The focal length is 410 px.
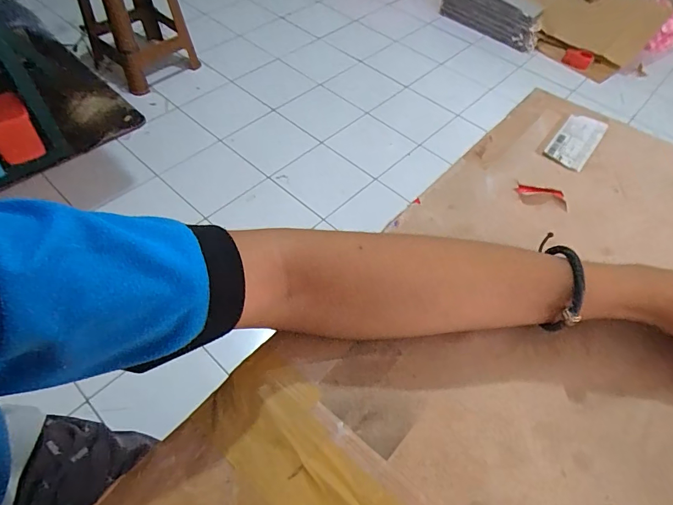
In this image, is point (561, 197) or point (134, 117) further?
point (134, 117)

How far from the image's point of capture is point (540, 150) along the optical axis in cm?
41.5

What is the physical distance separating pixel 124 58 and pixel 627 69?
2671mm

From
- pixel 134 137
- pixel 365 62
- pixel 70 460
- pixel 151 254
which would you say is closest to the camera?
pixel 151 254

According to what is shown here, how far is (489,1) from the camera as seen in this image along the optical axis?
227.5 centimetres

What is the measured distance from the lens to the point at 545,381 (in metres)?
0.27

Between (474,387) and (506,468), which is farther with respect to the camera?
(474,387)

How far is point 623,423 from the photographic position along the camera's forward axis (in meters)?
0.26

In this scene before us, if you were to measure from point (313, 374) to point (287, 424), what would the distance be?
0.113 ft

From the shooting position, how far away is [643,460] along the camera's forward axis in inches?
9.61

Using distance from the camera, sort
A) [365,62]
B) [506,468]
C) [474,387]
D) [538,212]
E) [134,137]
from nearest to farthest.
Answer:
[506,468] < [474,387] < [538,212] < [134,137] < [365,62]

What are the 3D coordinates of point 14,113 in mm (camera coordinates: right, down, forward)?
(-1261, -543, 1605)

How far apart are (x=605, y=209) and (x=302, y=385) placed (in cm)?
31.0

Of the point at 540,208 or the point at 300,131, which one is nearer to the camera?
the point at 540,208

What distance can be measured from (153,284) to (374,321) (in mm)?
129

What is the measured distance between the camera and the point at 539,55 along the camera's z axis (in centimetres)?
225.4

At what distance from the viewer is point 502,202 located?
0.37 metres

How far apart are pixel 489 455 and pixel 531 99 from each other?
0.40 meters

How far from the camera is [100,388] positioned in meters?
0.54

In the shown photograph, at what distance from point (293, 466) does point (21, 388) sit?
169mm

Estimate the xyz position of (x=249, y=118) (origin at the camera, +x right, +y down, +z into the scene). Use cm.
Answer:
(-37.9, -58.2, 178.5)

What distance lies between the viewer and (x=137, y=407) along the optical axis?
1.800ft

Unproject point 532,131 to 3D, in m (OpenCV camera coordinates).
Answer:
(0.208, -0.129, 0.436)
